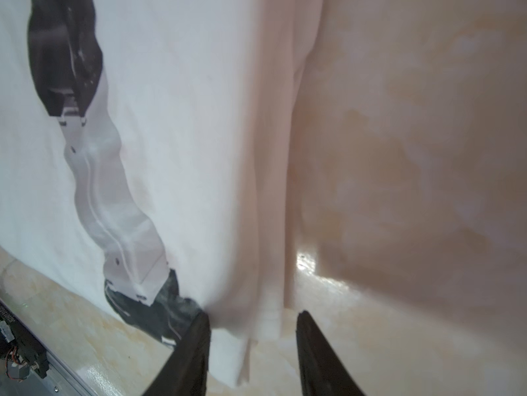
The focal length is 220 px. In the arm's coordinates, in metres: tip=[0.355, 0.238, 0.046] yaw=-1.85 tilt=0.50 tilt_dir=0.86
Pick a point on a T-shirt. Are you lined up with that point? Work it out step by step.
T-shirt: pixel (182, 137)
Going straight down, the gripper lands at: (271, 285)
Offset right in the image ~ -0.024 m
Offset up in the image ~ 0.072 m
Image right, in the arm's axes = (cos(yaw), sin(yaw)) = (cos(-1.85), sin(-1.85)) = (-0.276, -0.961)
Image up, in the arm's axes = (-sin(yaw), cos(yaw)) = (0.961, -0.276)
Move = offset right * image right + offset up * image up = -0.024 * (-0.276, -0.961) + 0.072 * (0.961, -0.276) = (0.076, 0.003) m
Goal = tip + move = (0.355, 0.238) + (0.076, 0.003) = (0.431, 0.241) m
Length of the move = sqrt(0.076**2 + 0.003**2) = 0.076 m
Lined up (within 0.02 m)? 0.076 >= 0.02, so no
